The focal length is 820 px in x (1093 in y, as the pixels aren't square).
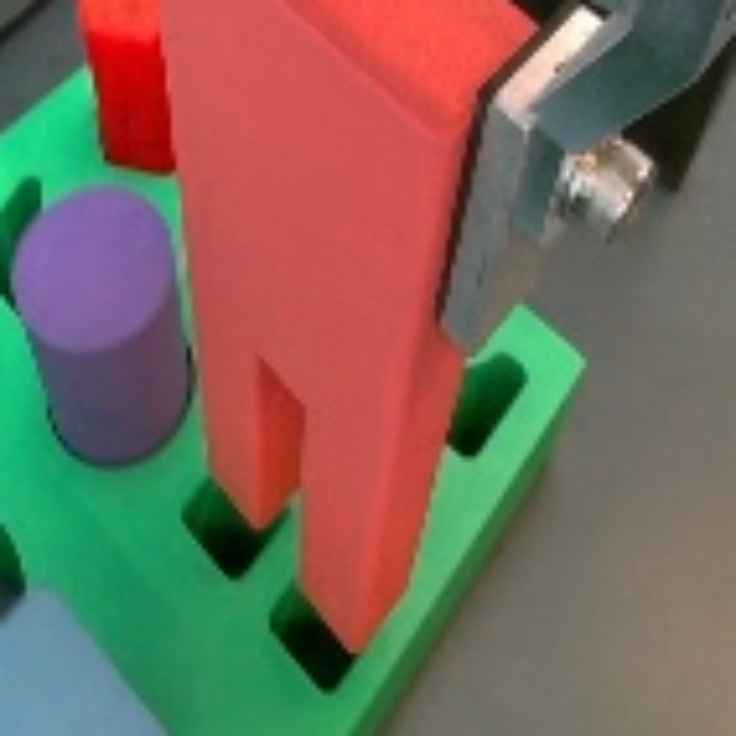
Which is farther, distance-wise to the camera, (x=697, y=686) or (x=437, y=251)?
(x=697, y=686)

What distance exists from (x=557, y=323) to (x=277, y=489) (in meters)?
0.175

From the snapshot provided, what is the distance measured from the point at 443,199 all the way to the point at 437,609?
170mm

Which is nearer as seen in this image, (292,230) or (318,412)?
(292,230)

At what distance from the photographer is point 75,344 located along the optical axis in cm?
22.8

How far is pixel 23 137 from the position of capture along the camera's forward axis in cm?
32.9

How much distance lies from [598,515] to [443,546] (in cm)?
9.4

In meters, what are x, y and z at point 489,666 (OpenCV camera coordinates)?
(0.043, 0.080, 0.303)

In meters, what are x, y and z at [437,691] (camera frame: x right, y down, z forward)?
(0.024, 0.086, 0.297)

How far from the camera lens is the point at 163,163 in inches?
12.73

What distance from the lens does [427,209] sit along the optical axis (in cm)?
12.1

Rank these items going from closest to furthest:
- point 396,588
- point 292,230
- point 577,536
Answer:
1. point 292,230
2. point 396,588
3. point 577,536

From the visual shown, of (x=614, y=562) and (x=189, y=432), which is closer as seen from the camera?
(x=189, y=432)

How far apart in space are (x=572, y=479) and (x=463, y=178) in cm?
23.5

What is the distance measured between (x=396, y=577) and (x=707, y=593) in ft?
0.501

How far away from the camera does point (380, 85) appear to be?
11.5 centimetres

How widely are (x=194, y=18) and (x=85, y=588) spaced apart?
15.8 centimetres

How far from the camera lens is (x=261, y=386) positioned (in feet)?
0.665

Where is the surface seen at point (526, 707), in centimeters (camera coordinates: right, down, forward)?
(5.5, 9.0, 29.8)

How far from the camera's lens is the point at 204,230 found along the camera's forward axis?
177mm

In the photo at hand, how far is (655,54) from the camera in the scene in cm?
9.8

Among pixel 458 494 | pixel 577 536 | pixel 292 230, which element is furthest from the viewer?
pixel 577 536

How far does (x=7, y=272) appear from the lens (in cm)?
33.1
